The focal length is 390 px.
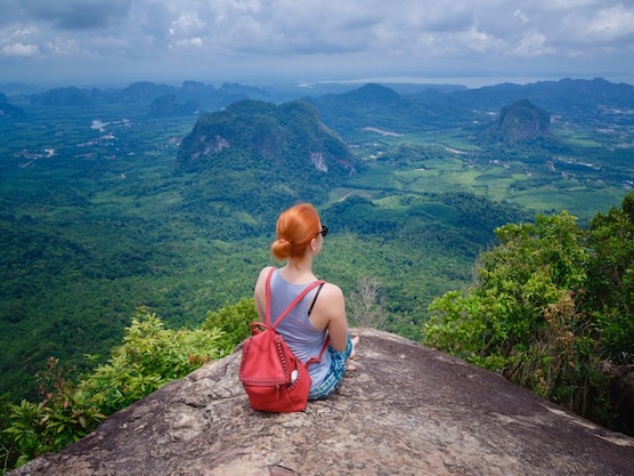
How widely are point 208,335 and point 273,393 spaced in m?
3.57

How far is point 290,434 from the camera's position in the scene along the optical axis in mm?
2969

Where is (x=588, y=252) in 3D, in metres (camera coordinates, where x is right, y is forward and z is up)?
(5.22, 7.50, -0.29)

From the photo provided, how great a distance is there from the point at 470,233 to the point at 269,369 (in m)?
66.1

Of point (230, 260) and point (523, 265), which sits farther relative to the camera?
point (230, 260)

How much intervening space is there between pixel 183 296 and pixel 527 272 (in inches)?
1619

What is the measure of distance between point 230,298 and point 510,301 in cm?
3686

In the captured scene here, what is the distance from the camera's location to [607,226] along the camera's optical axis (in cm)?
798

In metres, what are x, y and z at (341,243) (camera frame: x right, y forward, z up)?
(3.92, 62.71, -0.94)

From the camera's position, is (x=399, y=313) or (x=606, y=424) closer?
(x=606, y=424)

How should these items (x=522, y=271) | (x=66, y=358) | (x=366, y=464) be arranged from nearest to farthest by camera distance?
(x=366, y=464) < (x=522, y=271) < (x=66, y=358)

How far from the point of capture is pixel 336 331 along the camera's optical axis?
3166 millimetres

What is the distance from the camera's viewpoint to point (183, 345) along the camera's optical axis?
5796 millimetres

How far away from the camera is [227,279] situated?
48.5 metres

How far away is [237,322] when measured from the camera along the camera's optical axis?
13539 millimetres

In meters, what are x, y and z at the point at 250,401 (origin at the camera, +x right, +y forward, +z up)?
(-0.53, 3.17, -1.31)

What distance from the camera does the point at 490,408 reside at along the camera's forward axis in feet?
13.7

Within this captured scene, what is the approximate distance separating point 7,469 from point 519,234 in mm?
9479

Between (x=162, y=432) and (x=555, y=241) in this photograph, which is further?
(x=555, y=241)

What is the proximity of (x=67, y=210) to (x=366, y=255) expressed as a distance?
192 feet

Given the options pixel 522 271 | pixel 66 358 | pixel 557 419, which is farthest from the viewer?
pixel 66 358

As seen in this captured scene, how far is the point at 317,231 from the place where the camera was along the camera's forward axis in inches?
117

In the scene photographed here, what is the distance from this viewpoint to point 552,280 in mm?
7265
